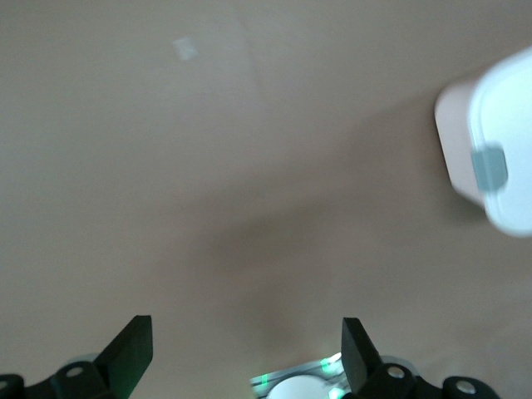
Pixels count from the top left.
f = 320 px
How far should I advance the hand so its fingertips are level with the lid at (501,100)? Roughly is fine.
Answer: 24 centimetres
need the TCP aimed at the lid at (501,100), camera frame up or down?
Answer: Up
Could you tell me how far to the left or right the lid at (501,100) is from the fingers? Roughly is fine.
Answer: 30 centimetres right
